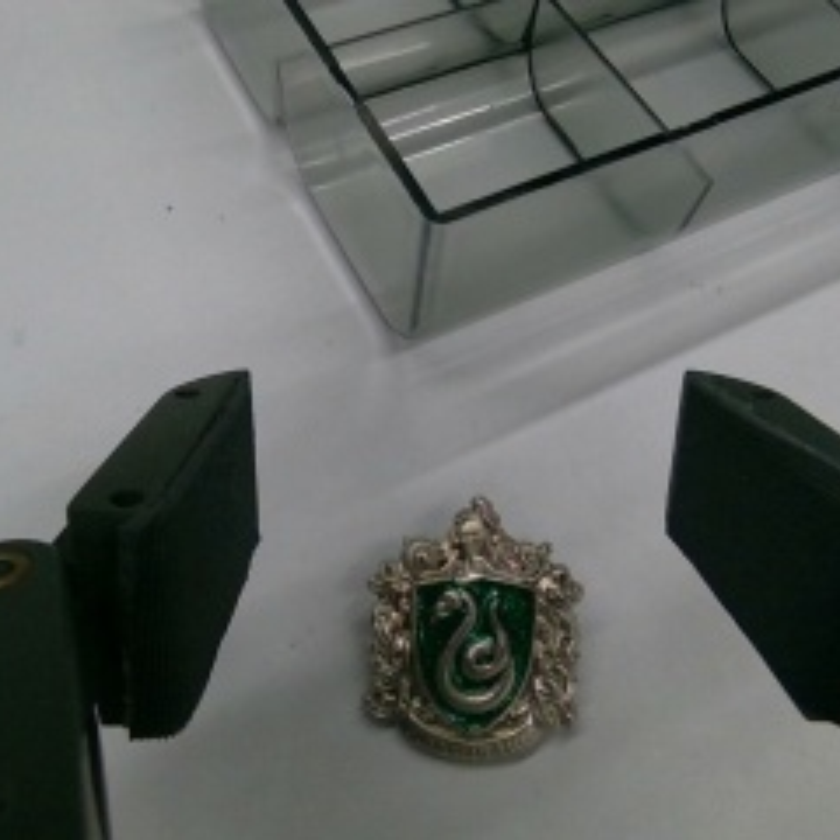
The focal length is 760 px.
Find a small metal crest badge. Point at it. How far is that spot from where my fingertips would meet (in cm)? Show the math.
Where the fingertips would meet: pixel (484, 433), depth ≈ 11.2 cm
Small metal crest badge: pixel (474, 596), depth ≈ 11.7 cm
Forward = object depth − fingertip depth = 11.7 − 11.2 = 0.5 cm
Right of the fingertips ≈ -0.1 cm
Down from the fingertips ≈ 2.5 cm
Distance = √(forward² + right² + down²) = √(0.5² + (-0.1)² + 2.5²) = 2.6 cm
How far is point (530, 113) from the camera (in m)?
0.178
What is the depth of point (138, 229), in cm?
15.9
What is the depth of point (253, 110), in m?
0.176
